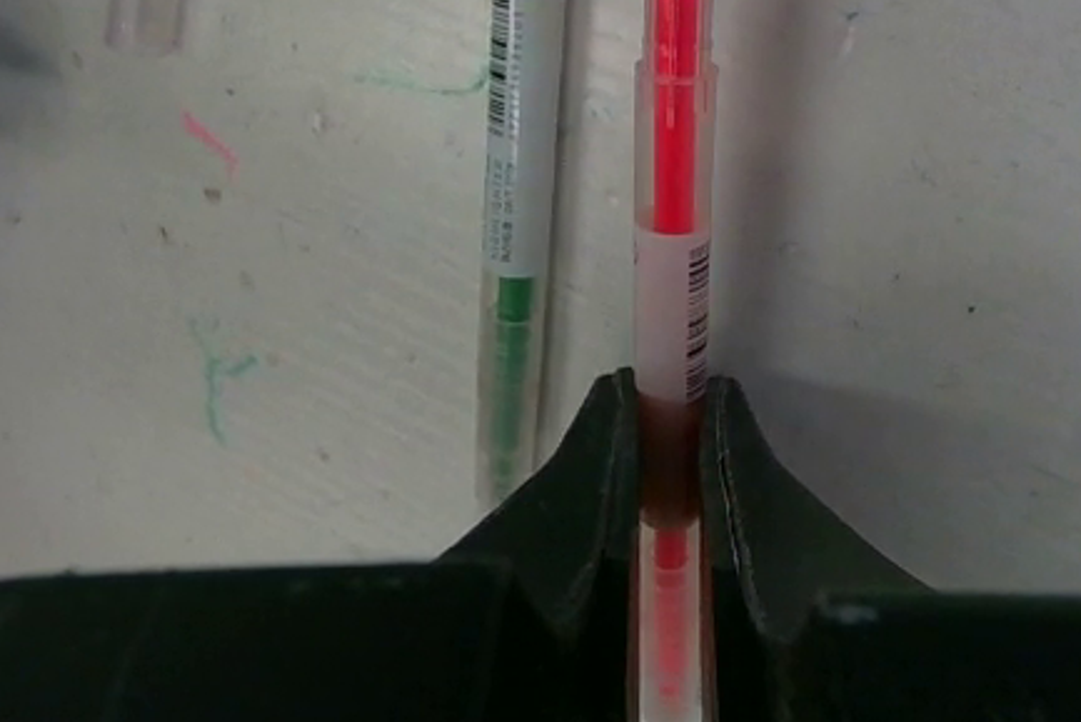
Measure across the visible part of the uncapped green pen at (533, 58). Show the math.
Actual span ≈ 1.0 cm
Endpoints: (489, 56), (564, 60)
Span in the image = √((564 - 489)² + (60 - 56)²) = 75 px
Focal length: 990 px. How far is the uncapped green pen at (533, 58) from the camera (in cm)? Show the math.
Distance = focal length · actual span / span in the image = 990 · 1.0 / 75 = 13.2 cm
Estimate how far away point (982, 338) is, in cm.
13.5
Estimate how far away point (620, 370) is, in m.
0.147
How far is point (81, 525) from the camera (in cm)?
21.3
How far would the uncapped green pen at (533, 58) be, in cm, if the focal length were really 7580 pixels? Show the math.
Distance = focal length · actual span / span in the image = 7580 · 1.0 / 75 = 101.1 cm
